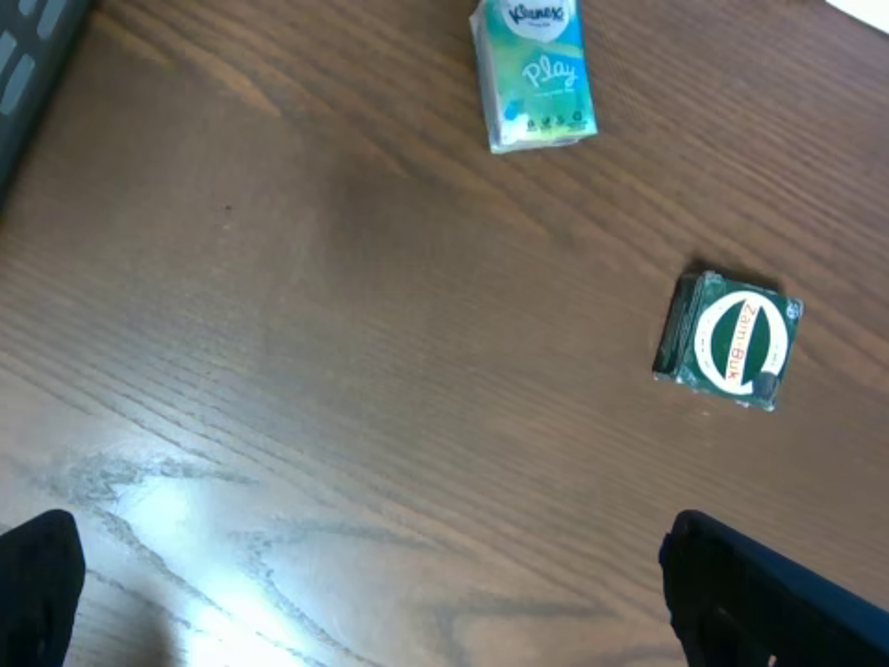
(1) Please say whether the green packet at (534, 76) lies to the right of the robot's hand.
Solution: yes
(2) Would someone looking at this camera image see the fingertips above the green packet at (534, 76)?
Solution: no
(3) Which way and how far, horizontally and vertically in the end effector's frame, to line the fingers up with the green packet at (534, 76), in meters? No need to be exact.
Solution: right by 0.08m, up by 0.06m
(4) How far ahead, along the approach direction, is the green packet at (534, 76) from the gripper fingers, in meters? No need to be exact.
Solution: 0.25m
